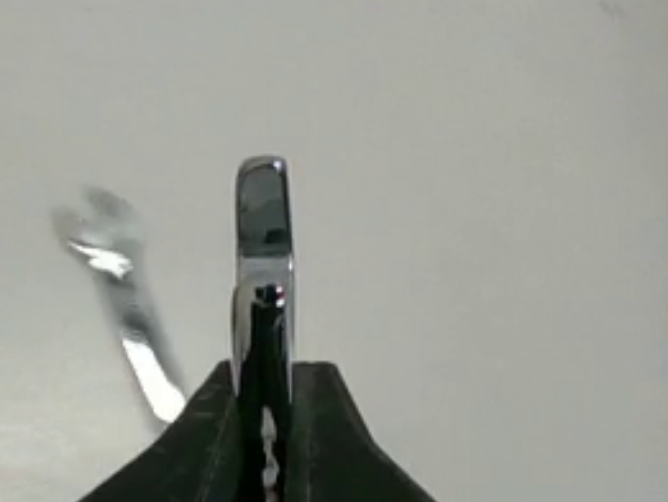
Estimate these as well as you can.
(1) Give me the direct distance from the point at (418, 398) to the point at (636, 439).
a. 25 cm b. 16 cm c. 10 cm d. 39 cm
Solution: b. 16 cm
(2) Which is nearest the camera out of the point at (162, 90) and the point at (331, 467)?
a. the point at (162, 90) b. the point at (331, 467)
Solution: b. the point at (331, 467)
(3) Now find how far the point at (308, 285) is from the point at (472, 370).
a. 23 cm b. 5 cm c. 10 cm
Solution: c. 10 cm
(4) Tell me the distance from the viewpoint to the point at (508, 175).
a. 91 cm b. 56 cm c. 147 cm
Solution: b. 56 cm
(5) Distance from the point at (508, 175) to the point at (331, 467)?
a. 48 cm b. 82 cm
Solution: a. 48 cm
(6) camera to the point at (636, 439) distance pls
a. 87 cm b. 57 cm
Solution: b. 57 cm
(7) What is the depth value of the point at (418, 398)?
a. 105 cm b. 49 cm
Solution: b. 49 cm
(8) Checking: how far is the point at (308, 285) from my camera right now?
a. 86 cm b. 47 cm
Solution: b. 47 cm
